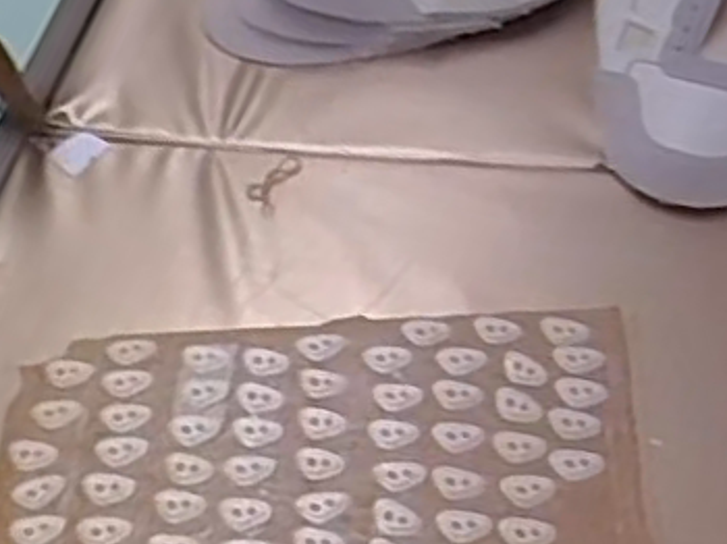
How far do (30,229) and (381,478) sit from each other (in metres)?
0.272

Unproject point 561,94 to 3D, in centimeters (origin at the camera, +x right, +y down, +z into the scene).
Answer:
(12.4, -11.1, 72.0)

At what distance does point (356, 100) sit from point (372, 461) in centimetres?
26.2

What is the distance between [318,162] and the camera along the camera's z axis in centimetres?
71.1

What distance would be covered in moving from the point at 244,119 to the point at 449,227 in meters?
0.161

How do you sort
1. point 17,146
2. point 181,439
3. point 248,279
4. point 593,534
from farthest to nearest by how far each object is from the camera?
point 17,146, point 248,279, point 181,439, point 593,534

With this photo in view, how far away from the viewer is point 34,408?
0.617 m

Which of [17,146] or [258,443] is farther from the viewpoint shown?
[17,146]

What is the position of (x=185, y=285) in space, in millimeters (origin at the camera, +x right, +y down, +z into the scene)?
(-98, 8, 655)

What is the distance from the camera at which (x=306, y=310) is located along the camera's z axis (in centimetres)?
63.8

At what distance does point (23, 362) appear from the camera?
0.643 metres

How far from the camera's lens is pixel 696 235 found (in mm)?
649

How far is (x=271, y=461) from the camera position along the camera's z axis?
0.580 meters

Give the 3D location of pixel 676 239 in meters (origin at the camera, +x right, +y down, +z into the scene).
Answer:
(0.179, -0.019, 0.653)

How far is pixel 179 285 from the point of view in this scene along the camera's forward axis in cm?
65.5

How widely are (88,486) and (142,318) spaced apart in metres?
0.104

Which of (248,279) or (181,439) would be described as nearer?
(181,439)

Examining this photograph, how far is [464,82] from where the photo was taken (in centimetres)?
74.5

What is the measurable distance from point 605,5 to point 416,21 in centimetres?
12.1

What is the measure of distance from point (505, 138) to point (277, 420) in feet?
0.775

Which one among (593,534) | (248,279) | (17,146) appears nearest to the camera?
(593,534)

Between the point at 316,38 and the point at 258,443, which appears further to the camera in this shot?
the point at 316,38

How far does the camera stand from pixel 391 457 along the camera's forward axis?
1.882ft
